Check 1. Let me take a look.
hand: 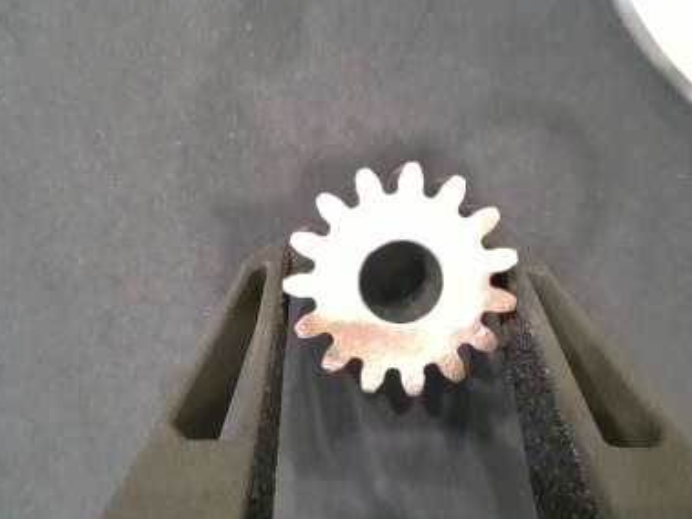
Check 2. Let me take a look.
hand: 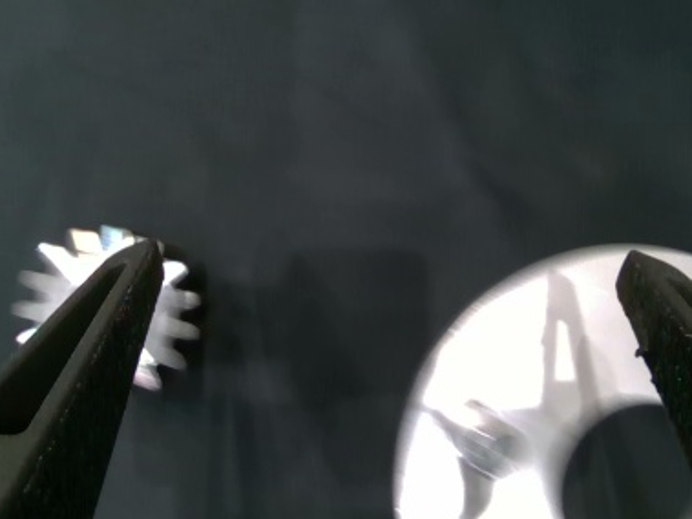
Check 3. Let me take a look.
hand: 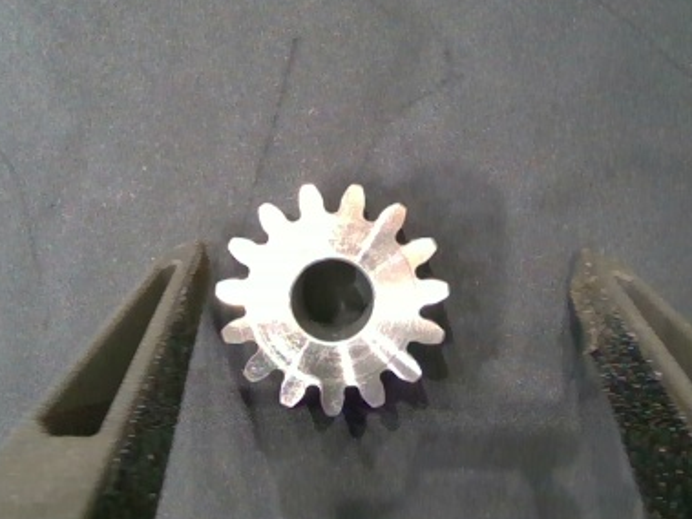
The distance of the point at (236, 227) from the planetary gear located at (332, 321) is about 3.0 cm.
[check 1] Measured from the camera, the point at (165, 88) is 13.5 cm away.
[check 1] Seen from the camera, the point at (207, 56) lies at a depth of 13.5 cm.
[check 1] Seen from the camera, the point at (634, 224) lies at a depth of 14.2 cm.
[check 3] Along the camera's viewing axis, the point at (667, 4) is 13.0 cm out.
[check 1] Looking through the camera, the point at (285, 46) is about 13.5 cm away.
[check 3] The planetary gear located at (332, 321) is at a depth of 12.7 cm.
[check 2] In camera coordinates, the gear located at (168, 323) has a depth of 15.8 cm.
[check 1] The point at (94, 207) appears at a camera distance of 13.7 cm.
